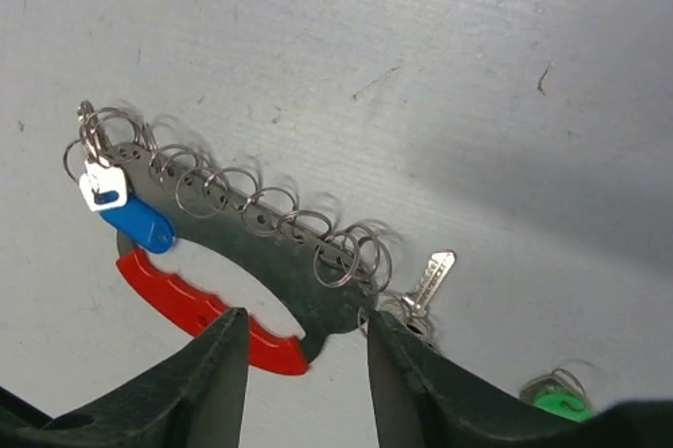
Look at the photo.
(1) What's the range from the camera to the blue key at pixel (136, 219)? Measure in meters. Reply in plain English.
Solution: In camera coordinates, the blue key at pixel (136, 219) has a depth of 0.264m.
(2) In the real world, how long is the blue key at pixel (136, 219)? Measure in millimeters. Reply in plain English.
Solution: The length of the blue key at pixel (136, 219) is about 33mm.
